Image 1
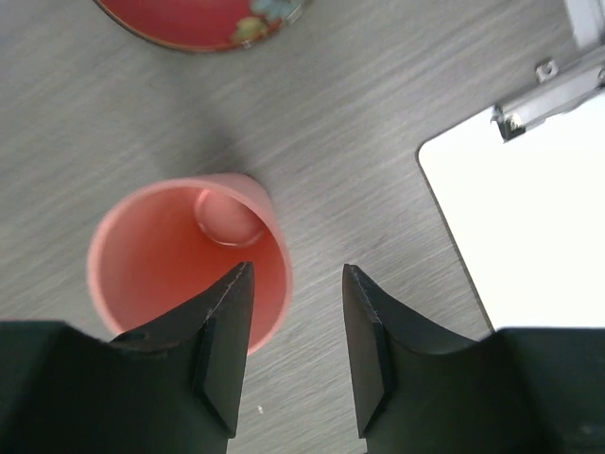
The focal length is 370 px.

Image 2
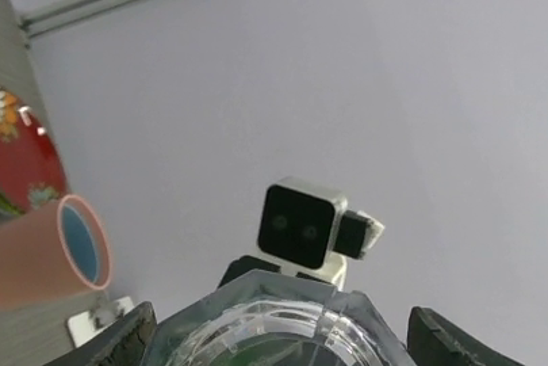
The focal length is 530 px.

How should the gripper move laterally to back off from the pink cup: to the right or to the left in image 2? right
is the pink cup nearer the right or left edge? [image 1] left
